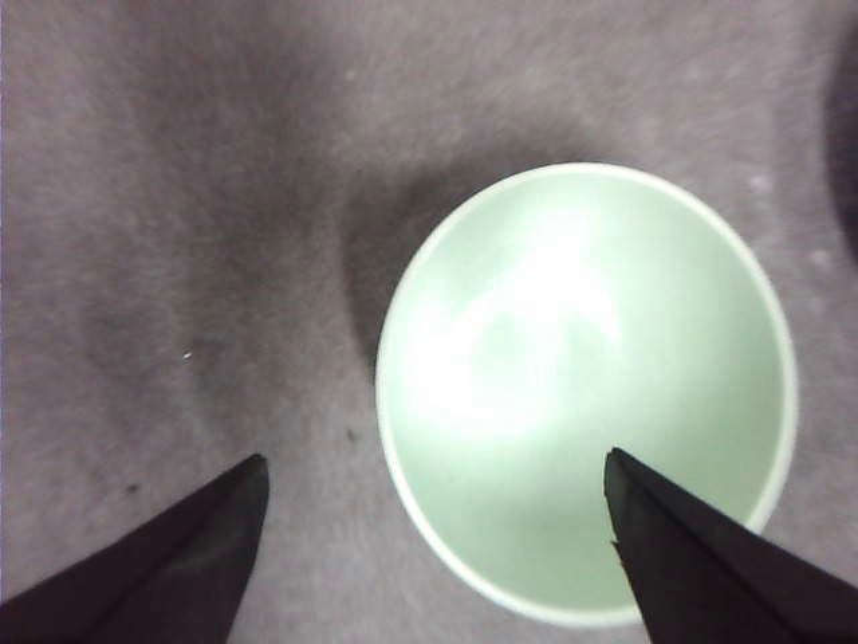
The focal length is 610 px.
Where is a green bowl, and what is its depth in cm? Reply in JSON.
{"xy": [582, 314], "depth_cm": 23.7}
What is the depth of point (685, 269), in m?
0.21
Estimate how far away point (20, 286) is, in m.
0.20
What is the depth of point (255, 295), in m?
0.22
